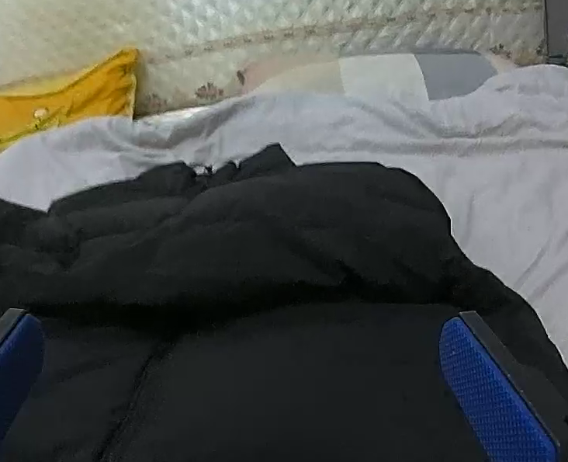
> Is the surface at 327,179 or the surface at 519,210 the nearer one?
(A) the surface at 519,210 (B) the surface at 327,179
(B)
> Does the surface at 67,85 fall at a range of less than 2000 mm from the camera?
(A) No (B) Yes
(B)
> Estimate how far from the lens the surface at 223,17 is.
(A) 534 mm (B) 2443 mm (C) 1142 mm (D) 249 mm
(C)
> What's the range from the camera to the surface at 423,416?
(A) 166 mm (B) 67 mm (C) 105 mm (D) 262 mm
(D)
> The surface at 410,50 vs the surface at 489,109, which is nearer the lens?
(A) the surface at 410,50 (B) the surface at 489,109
(B)
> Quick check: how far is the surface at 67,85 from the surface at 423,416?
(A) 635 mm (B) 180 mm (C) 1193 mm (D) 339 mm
(C)
